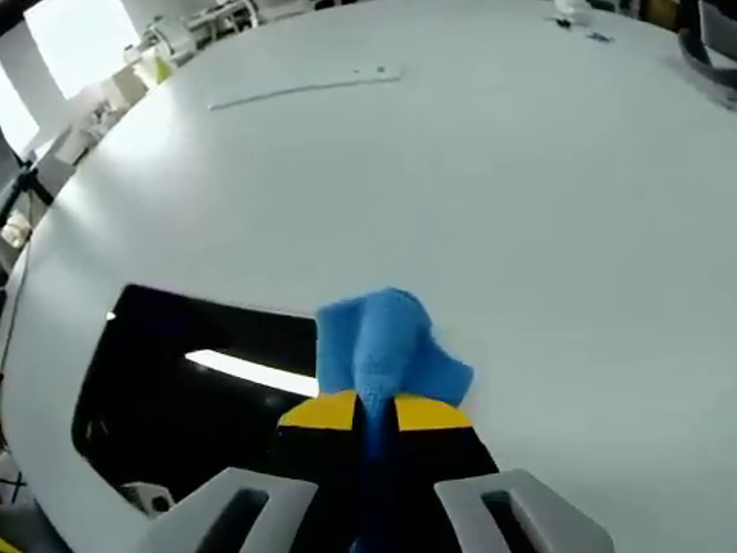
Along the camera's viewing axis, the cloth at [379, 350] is 12cm out.
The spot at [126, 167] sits 39cm from the camera.
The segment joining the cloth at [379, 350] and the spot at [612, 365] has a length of 13cm.
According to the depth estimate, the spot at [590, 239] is 17cm from the camera.
